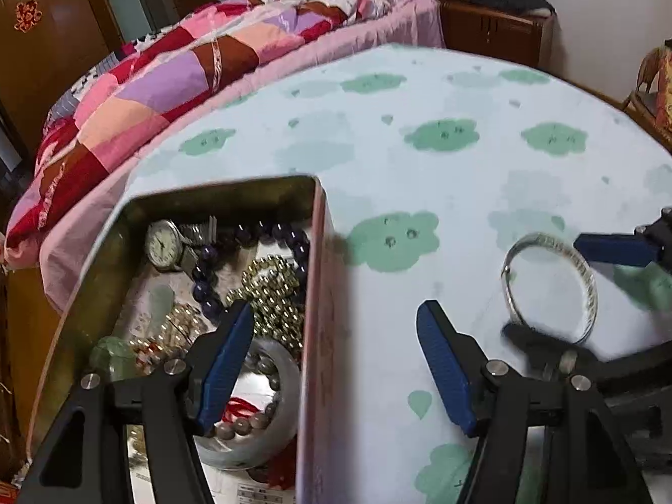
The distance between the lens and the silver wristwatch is 19.6 cm.
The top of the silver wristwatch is 3.4 cm above the tabletop.
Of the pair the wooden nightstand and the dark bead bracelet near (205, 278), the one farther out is the wooden nightstand.
